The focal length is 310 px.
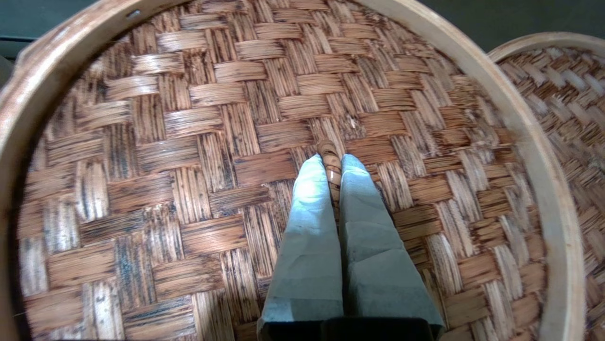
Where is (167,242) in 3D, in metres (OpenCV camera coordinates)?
(-0.063, 0.032, 0.139)

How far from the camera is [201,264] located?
138mm

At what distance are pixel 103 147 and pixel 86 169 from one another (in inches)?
0.51

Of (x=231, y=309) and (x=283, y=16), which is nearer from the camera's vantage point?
(x=231, y=309)

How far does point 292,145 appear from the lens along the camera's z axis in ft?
0.533

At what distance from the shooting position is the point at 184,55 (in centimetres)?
17.0

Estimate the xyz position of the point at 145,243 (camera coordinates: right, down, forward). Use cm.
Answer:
(-7.2, 3.2, 13.7)

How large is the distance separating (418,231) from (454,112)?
7.9 cm

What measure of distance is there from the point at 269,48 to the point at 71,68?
0.104 meters

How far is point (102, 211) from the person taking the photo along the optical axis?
13.9 cm

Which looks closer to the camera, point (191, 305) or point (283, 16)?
point (191, 305)

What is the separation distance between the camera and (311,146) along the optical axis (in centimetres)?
16.4

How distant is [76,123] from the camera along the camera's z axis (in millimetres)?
150

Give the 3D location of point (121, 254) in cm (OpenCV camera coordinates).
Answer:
(-8.0, 3.6, 13.3)

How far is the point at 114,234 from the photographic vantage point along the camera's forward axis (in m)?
0.136

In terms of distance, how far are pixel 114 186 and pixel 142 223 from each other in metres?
0.023

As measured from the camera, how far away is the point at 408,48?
7.58 inches

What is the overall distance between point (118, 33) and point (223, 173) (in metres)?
0.100

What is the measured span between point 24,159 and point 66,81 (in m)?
0.044

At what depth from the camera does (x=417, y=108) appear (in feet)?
0.595
